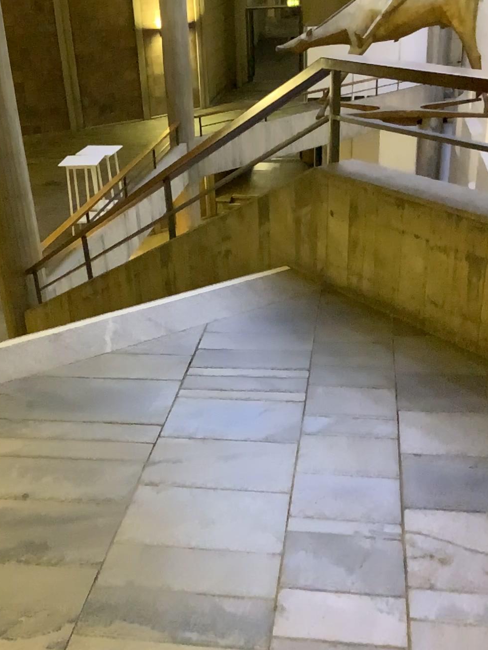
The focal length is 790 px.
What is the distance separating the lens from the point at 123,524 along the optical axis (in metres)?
2.14

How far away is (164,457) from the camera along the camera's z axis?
2.42 metres

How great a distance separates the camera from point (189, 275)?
4737mm

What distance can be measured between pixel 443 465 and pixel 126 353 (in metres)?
1.33

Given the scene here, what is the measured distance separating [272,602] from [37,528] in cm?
69

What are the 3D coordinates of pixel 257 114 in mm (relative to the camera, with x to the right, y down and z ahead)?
(66, -1075, 4089)

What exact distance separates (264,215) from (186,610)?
249 cm

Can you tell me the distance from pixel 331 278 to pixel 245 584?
1.89 m

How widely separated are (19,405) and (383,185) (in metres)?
1.66

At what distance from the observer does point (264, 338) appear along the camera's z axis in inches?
124

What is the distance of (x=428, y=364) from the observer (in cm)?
288

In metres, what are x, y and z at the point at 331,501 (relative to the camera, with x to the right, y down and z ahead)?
(0.24, 0.49, 2.19)

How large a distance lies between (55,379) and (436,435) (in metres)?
1.37

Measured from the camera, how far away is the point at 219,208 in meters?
4.39

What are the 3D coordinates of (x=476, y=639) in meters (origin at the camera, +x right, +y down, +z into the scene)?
(0.51, 0.69, 1.73)

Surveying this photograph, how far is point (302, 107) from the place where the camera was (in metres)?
3.76

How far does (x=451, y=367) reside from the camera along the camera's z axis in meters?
2.85

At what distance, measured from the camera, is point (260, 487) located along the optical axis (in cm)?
227
